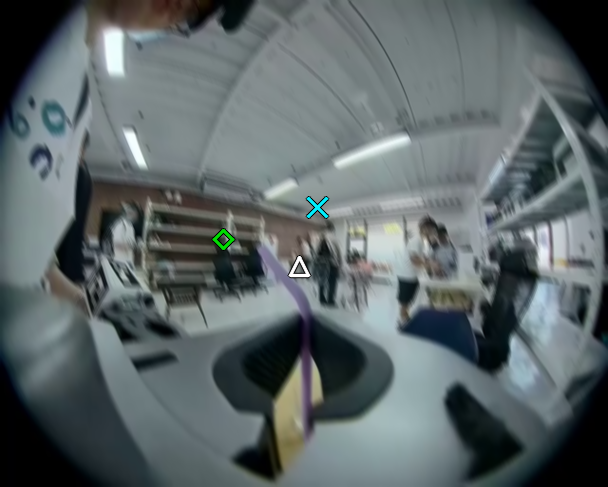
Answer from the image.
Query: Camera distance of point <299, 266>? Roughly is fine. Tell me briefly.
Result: About 5.8 m from the camera.
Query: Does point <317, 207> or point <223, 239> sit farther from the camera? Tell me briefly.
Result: My answer is point <317, 207>.
